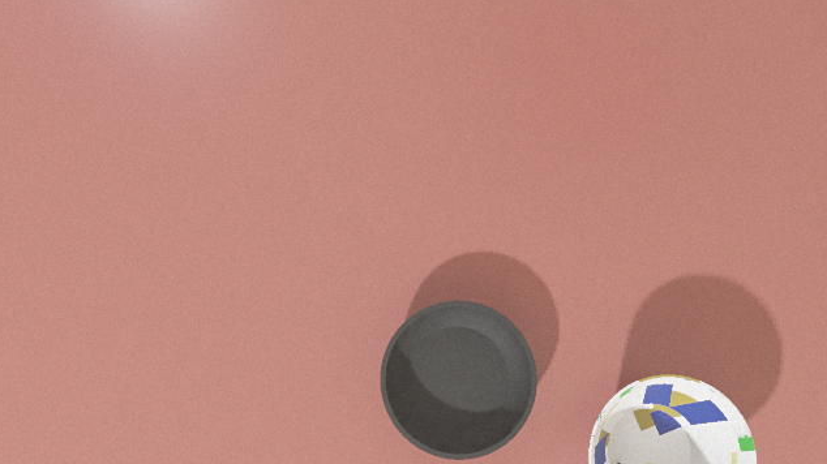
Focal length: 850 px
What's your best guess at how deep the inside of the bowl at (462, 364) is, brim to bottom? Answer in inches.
0.8
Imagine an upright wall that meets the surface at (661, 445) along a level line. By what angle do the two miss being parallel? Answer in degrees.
90
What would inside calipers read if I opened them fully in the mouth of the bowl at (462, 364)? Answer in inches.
3.5
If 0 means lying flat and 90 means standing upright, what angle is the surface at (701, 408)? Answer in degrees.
68
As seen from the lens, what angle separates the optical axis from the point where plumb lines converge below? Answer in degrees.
9
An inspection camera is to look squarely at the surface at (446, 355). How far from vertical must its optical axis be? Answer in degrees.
0
